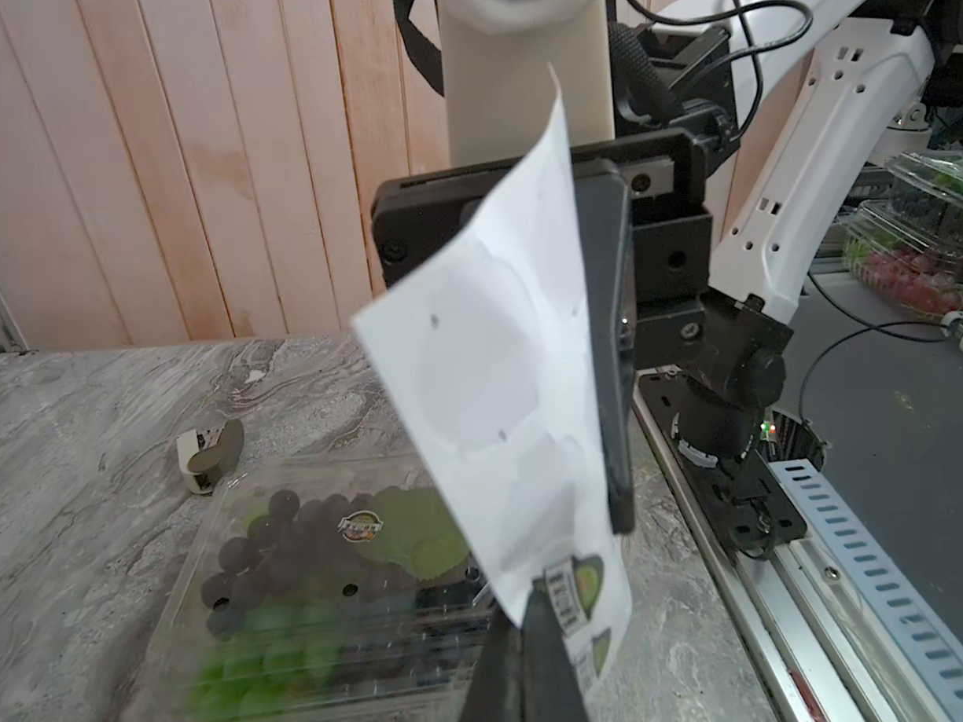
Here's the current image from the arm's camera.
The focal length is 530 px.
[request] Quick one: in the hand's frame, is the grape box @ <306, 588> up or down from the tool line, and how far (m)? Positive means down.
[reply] 0.167
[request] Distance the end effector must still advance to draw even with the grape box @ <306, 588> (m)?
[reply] 0.134
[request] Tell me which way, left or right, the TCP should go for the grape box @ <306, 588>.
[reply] left
